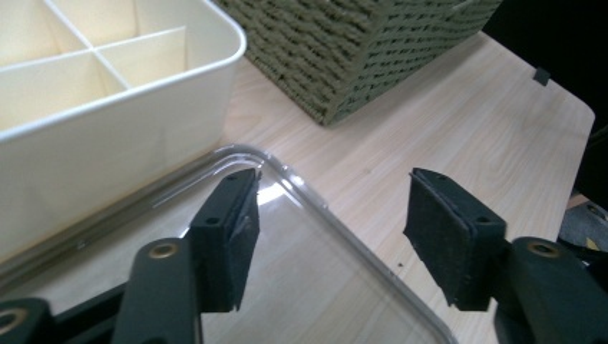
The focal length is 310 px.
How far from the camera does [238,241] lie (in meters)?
0.081

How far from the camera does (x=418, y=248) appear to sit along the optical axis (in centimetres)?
10.0

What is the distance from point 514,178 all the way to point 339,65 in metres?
0.210

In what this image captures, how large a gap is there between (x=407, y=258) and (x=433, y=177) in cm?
13.2

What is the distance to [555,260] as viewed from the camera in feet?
0.202

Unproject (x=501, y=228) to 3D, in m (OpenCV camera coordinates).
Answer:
(0.044, 0.013, 0.070)

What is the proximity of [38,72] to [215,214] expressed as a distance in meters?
0.148

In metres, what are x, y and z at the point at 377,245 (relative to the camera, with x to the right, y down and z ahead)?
(0.049, 0.050, 0.210)

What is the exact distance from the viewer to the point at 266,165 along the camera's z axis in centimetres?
21.7

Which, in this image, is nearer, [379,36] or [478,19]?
[379,36]

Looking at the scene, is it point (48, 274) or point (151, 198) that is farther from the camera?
point (151, 198)

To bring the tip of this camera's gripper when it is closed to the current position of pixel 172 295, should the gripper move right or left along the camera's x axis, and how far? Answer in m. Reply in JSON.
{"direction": "left", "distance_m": 0.033}

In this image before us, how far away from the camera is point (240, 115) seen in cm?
23.8

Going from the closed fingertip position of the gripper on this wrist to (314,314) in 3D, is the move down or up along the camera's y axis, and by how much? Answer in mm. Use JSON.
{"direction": "down", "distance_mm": 71}

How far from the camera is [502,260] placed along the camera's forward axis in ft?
0.230

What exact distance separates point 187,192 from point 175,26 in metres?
0.112

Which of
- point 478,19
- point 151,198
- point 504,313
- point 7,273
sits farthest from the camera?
point 478,19

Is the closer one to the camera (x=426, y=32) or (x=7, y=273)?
(x=7, y=273)

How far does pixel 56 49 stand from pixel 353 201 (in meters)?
0.231

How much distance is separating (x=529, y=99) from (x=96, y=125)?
47.0cm

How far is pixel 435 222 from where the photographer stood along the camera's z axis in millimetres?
87

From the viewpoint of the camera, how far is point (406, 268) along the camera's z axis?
0.676 feet

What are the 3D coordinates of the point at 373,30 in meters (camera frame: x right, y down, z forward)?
(0.042, -0.086, 0.189)

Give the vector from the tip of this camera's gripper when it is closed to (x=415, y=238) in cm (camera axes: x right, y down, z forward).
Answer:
(2.7, 1.5, -1.1)

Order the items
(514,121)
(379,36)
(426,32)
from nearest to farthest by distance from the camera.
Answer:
(379,36) < (426,32) < (514,121)

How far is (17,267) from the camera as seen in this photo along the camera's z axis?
0.143 m

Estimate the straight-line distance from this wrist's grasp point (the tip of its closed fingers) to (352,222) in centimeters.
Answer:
10.6
